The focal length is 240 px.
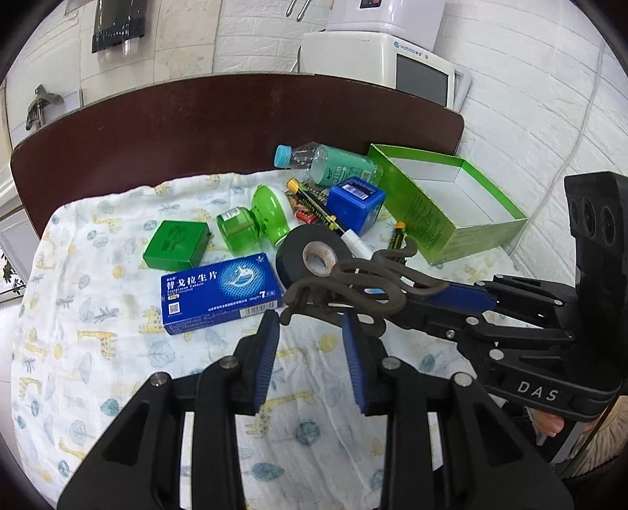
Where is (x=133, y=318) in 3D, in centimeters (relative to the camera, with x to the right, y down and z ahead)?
(-16.8, 5.7, 17.0)

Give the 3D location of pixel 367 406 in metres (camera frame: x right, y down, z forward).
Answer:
(0.016, 0.047, 0.064)

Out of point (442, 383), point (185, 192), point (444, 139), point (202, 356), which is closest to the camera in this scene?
point (442, 383)

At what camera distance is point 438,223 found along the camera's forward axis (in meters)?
0.255

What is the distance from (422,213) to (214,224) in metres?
0.253

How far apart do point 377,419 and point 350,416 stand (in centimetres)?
2.2

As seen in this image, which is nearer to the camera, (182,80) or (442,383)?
(442,383)

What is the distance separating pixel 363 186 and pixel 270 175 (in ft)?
0.444

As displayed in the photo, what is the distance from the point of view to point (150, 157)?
23.5 cm

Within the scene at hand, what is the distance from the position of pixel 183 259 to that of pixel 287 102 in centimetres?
22.6

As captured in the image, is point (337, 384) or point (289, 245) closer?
point (337, 384)

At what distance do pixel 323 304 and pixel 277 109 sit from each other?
0.258m

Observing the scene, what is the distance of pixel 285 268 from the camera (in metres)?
0.198

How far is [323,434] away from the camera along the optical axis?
13.9 centimetres

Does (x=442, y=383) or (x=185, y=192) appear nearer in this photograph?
(x=442, y=383)

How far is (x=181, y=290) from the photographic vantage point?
182 millimetres

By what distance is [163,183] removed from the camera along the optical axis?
0.264 metres

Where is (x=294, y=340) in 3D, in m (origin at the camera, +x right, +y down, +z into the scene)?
(-0.017, 0.069, 0.189)

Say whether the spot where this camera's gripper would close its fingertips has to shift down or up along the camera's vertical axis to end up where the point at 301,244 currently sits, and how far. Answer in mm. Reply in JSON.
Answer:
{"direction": "up", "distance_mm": 46}

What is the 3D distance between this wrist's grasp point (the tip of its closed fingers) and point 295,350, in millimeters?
68

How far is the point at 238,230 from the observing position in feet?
0.711

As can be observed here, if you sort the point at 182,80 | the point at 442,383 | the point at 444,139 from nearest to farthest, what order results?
the point at 442,383 → the point at 182,80 → the point at 444,139

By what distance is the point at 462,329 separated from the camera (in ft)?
0.318

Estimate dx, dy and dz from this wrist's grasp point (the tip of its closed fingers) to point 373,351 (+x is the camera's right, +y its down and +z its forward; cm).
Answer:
(2.3, 0.2, -4.5)

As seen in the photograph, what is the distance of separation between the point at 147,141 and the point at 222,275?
20.5 centimetres

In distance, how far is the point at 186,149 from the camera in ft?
0.827

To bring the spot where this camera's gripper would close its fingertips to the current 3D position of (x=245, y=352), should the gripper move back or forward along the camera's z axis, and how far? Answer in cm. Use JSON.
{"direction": "back", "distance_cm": 4.6}
